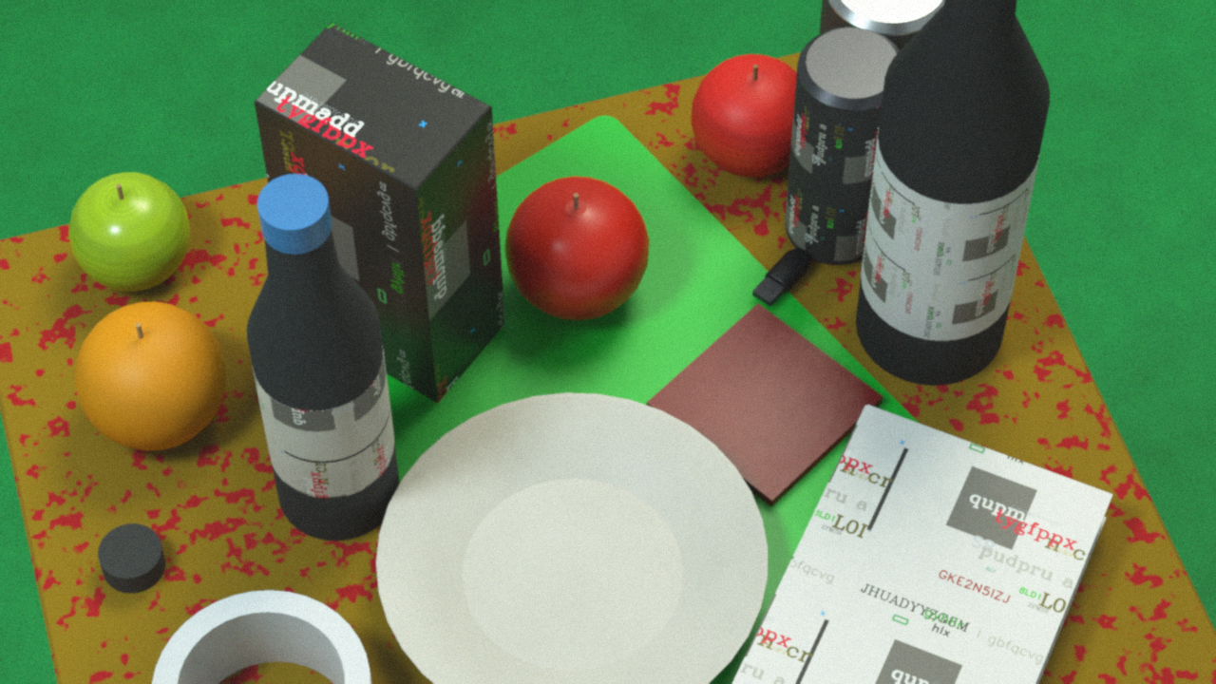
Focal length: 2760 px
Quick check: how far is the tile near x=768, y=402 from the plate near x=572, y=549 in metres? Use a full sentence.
As the crow flies, the tile near x=768, y=402 to the plate near x=572, y=549 is 0.13 meters.
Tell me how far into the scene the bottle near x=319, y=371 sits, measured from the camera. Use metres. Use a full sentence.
The z-distance from the camera to the bottle near x=319, y=371 is 1.23 meters.
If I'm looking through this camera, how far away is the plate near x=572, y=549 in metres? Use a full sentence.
The plate near x=572, y=549 lies at roughly 1.34 meters from the camera.
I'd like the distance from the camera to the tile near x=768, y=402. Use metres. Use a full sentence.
From the look of it, the tile near x=768, y=402 is 1.38 meters from the camera.
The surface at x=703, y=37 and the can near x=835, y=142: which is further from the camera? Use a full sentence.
Between the surface at x=703, y=37 and the can near x=835, y=142, the object deeper in the scene is the surface at x=703, y=37.
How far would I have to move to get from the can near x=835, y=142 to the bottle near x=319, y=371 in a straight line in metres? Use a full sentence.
The vector from the can near x=835, y=142 to the bottle near x=319, y=371 has a length of 0.29 meters.
